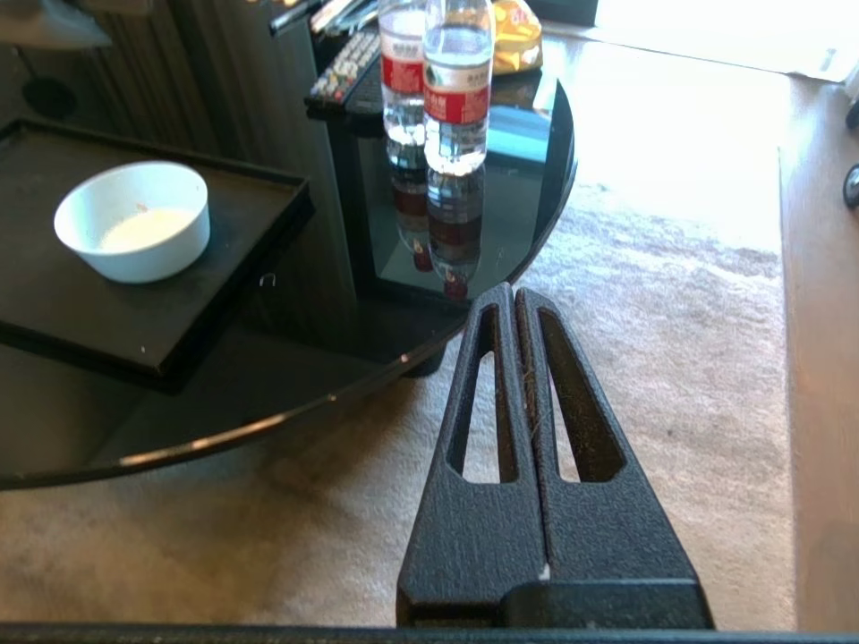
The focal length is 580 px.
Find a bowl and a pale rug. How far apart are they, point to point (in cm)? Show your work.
Bowl: pixel (131, 217), depth ≈ 53.4 cm
Pale rug: pixel (254, 535), depth ≈ 77.4 cm
Offset in the image plane ≈ 38.3 cm
Depth offset = 77.4 - 53.4 = 24.0 cm
Distance = sqrt(offset in the image plane^2 + depth offset^2) = sqrt(38.3^2 + 24.0^2) = 45.2 cm
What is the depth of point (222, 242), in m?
0.511
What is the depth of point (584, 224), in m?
1.221
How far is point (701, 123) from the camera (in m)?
1.477
